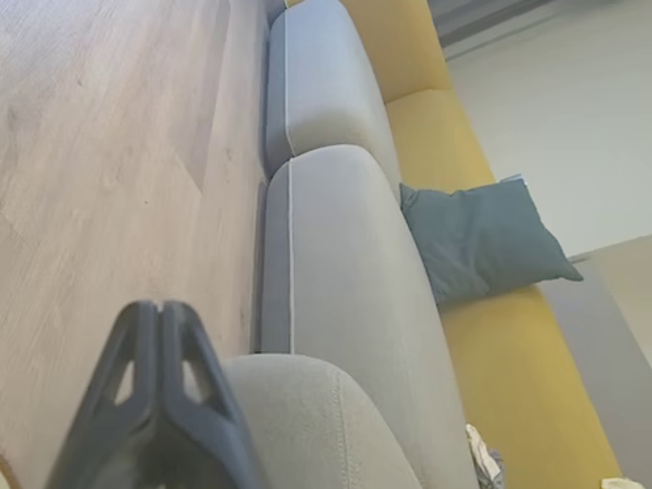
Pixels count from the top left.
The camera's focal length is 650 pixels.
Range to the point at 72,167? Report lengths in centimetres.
Roughly 95.2 cm.

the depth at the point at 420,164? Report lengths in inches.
Roughly 104.2 in.

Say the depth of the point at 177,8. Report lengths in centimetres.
Roughly 171.8 cm.

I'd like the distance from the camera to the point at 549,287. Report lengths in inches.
Roughly 93.4 in.

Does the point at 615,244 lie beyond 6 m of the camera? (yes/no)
No.

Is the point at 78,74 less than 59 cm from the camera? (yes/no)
No.

